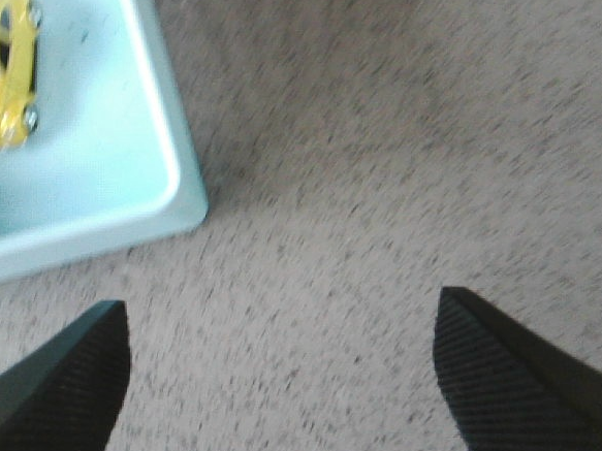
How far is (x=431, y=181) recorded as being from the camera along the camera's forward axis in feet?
0.97

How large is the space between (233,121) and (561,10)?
213 millimetres

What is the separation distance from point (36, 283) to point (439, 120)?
0.25 meters

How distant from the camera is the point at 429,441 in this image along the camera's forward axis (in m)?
0.28

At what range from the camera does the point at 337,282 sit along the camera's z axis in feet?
0.95

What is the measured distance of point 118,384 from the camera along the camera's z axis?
103mm

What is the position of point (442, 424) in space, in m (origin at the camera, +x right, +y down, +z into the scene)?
(0.075, 0.105, 0.278)

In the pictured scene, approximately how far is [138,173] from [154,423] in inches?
5.50

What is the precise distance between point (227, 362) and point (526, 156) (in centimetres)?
20.8

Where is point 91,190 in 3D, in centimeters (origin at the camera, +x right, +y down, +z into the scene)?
(-12.4, -2.1, 29.8)

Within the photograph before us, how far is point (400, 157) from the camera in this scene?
29.9 cm

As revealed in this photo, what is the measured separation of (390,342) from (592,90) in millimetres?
191

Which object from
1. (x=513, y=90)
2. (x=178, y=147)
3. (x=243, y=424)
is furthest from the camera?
(x=513, y=90)

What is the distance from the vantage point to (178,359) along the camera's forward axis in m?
0.29

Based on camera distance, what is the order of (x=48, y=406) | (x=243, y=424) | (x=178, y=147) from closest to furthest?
(x=48, y=406), (x=178, y=147), (x=243, y=424)

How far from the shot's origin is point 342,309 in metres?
0.29

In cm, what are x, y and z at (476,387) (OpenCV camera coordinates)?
(3.2, 2.9, 9.4)

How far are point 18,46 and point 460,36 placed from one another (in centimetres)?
26.3

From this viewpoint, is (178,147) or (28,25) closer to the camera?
(178,147)

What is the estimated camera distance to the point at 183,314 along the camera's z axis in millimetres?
290

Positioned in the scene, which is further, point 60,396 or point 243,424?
point 243,424

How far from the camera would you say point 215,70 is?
31.0 cm
